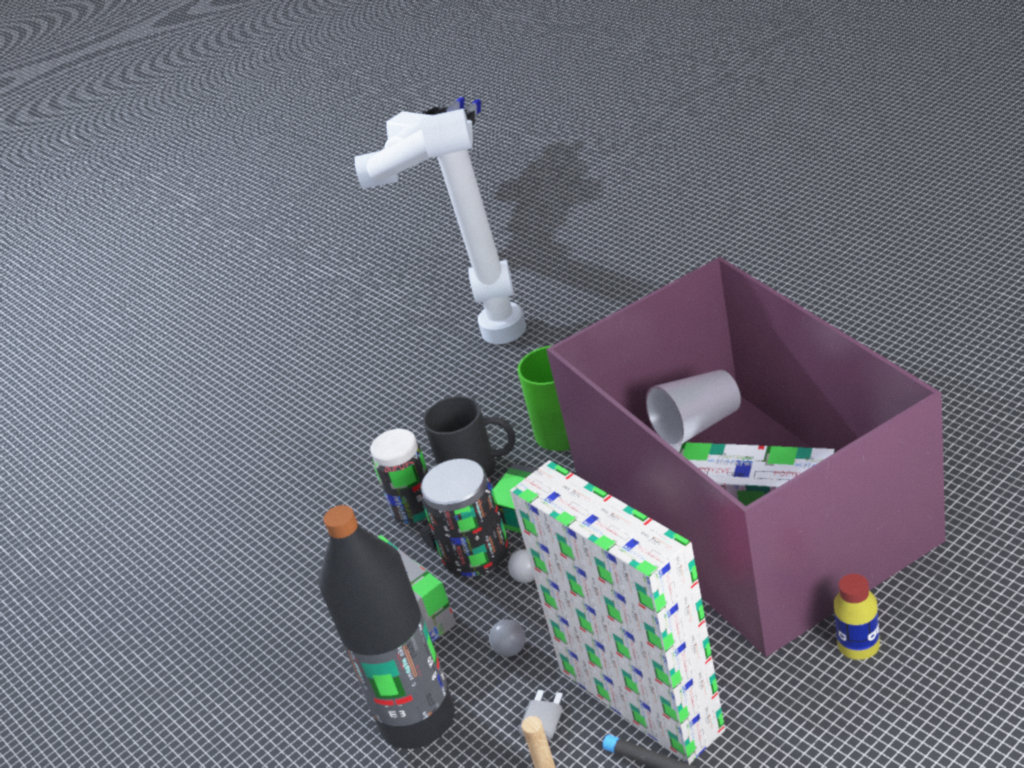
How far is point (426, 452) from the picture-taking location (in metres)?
1.913

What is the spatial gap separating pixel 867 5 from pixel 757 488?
1440 millimetres

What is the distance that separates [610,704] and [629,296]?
77.1cm

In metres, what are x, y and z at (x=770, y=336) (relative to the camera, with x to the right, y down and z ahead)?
(0.318, -0.058, 1.716)

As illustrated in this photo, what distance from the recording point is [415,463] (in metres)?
1.752

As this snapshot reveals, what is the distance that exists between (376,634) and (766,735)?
41.4cm

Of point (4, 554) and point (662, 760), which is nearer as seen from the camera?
point (662, 760)

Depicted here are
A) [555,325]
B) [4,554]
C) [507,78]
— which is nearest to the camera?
[4,554]

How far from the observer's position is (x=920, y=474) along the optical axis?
4.952ft

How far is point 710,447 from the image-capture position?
66.34 inches

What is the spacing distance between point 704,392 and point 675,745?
1.450 feet

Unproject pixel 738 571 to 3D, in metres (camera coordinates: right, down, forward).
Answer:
(0.239, 0.198, 1.471)

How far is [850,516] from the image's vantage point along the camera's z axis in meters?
1.479

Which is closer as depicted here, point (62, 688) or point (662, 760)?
point (662, 760)

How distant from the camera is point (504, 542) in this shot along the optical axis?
1707 mm

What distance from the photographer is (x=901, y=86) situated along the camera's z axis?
7.977ft

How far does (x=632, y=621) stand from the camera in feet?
4.404

